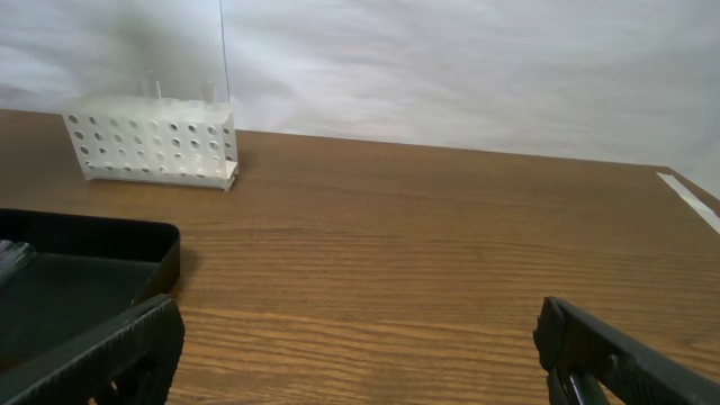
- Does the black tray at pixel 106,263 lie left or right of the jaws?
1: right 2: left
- 2
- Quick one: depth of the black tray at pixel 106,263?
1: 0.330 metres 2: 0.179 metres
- 1
